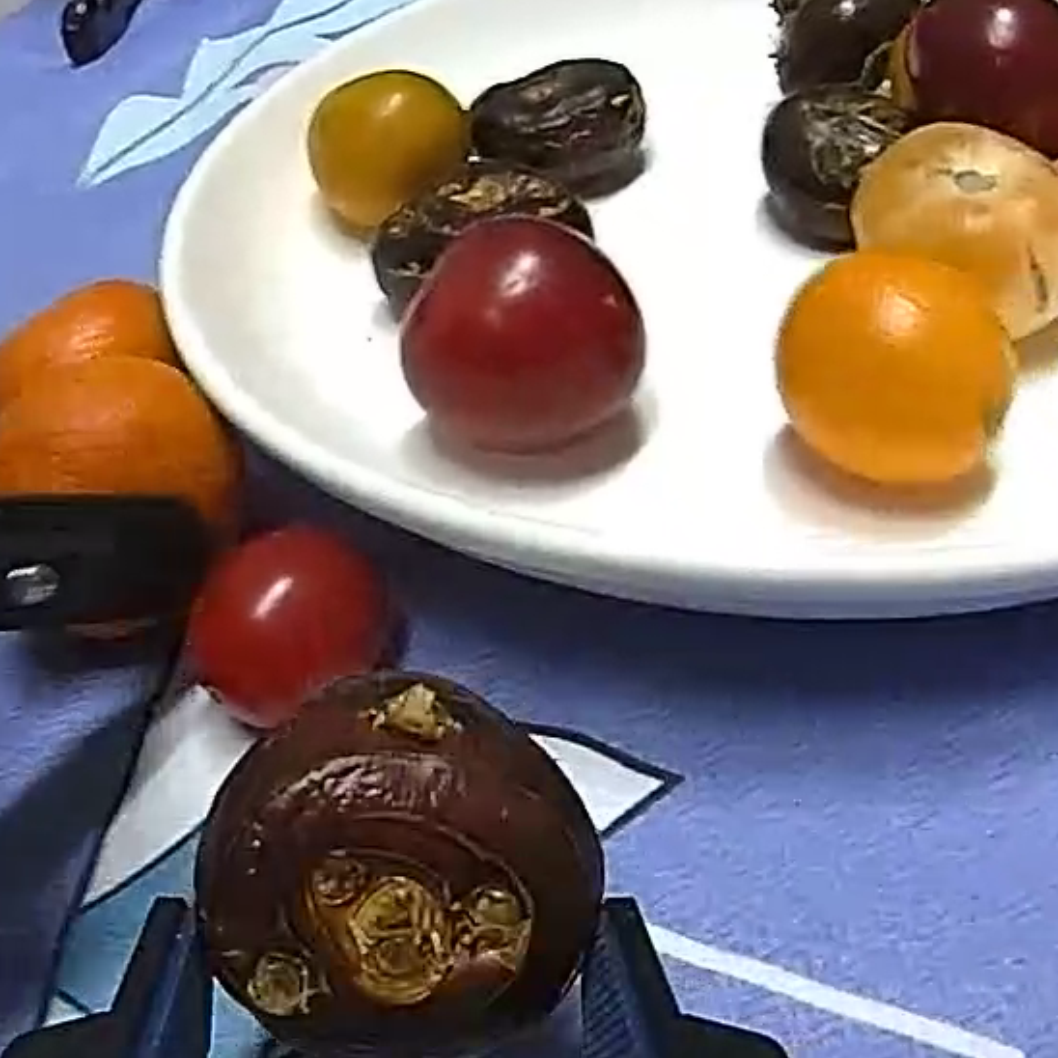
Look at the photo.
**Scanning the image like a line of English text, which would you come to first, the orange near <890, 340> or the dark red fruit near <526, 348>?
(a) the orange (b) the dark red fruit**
(b) the dark red fruit

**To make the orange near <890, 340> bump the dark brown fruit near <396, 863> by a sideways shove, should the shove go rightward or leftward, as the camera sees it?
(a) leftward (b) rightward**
(a) leftward

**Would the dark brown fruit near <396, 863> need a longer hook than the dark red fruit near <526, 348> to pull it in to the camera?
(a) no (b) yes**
(a) no

